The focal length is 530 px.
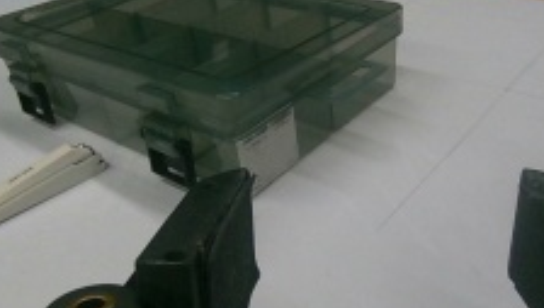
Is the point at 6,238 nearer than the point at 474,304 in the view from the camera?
No

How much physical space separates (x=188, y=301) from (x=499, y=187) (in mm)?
182

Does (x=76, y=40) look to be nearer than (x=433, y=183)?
No

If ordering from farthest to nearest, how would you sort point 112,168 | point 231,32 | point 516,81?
1. point 231,32
2. point 516,81
3. point 112,168

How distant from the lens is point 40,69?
0.296 meters

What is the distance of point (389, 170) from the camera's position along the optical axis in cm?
23.8

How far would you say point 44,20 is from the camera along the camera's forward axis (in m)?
0.330

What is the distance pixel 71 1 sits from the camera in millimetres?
346

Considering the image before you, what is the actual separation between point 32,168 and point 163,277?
20.4cm

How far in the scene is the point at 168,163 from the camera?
24.3 centimetres

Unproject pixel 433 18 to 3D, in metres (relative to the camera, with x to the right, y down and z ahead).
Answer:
(0.119, -0.100, 0.384)

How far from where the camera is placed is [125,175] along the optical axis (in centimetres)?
26.4

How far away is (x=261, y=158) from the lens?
0.228m

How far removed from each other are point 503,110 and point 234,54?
0.142 m

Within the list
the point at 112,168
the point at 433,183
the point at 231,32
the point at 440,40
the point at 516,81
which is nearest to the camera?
the point at 433,183

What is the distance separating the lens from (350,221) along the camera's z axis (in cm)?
21.3

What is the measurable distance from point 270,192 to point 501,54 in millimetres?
186

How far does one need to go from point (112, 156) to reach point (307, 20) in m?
0.127

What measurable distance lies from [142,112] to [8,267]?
83 millimetres

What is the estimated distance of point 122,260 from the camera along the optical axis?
21.3 cm

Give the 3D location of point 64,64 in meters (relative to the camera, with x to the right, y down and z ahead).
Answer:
(-0.099, -0.043, 0.276)

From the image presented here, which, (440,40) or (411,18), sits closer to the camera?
(440,40)

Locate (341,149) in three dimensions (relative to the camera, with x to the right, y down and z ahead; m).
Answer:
(0.034, -0.002, 0.258)
